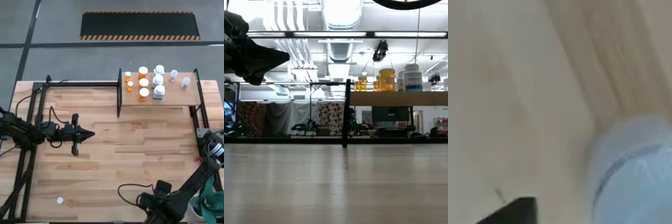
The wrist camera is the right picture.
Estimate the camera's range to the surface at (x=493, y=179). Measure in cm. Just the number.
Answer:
16.4
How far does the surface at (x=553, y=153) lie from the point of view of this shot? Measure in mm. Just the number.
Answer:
161
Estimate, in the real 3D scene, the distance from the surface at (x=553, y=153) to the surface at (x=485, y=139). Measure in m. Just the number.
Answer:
0.022
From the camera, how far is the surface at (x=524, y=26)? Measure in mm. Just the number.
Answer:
155
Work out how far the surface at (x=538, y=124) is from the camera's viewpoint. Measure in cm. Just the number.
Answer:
16.0
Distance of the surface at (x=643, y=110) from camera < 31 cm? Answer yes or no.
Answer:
Yes.
